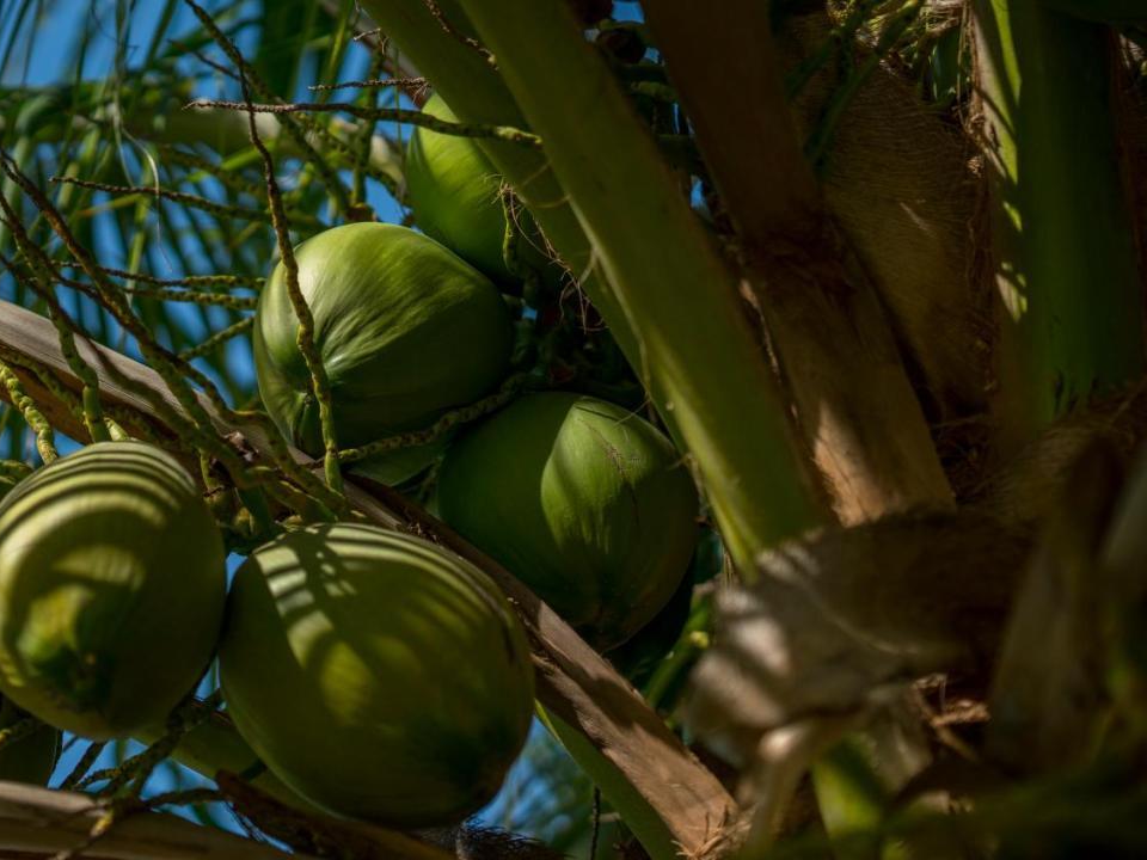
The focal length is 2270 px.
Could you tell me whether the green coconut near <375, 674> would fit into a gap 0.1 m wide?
no
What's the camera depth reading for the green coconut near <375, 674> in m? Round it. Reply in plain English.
The green coconut near <375, 674> sits about 1.4 m away.
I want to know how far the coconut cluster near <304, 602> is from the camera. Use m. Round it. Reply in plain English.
1.5 m.
